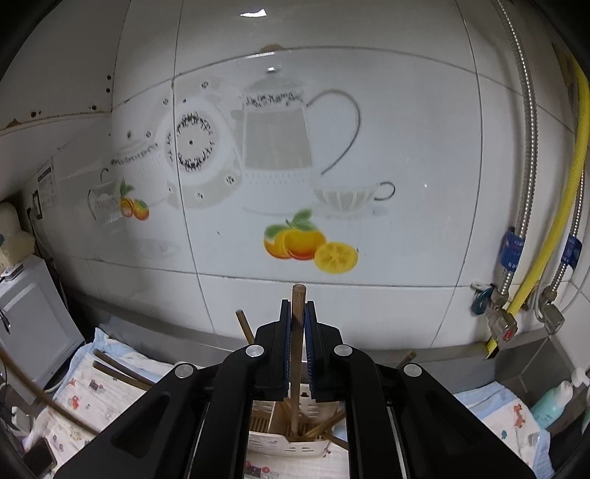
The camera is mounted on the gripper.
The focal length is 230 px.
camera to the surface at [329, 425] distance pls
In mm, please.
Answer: 183
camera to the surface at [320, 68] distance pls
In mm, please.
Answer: 157
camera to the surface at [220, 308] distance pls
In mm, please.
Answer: 298
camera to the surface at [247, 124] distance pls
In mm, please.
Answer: 191
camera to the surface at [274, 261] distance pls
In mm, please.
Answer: 250
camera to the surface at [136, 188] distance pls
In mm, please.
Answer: 239
